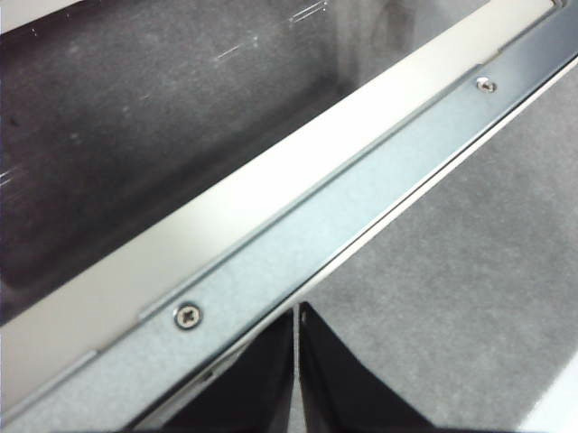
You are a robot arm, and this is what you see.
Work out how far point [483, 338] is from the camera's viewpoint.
21.9 centimeters
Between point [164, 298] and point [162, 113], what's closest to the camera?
point [164, 298]
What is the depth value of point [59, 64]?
19.4 centimeters
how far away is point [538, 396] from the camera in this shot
22.0 centimeters
